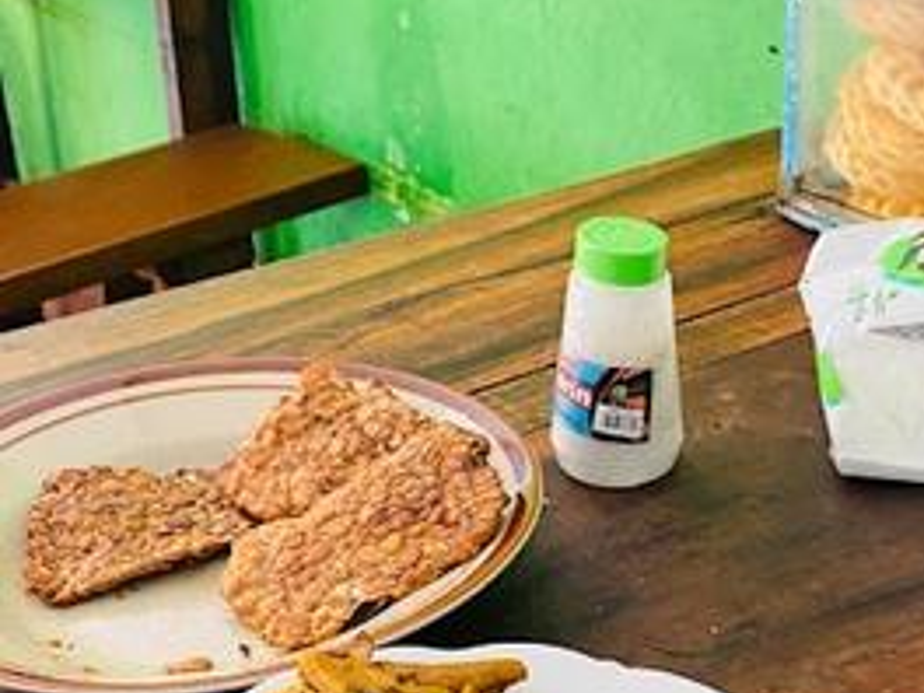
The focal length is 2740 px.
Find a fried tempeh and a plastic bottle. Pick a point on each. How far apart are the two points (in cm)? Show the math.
Fried tempeh: at (369, 540), depth: about 84.8 cm
Plastic bottle: at (617, 358), depth: about 90.0 cm
Offset in the image plane: about 9.5 cm
Depth offset = 90.0 - 84.8 = 5.2 cm
Straight-line distance = sqrt(offset in the image plane^2 + depth offset^2) = sqrt(9.5^2 + 5.2^2) = 10.8 cm
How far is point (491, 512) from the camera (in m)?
0.849
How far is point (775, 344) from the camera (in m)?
1.025
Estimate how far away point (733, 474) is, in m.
0.931
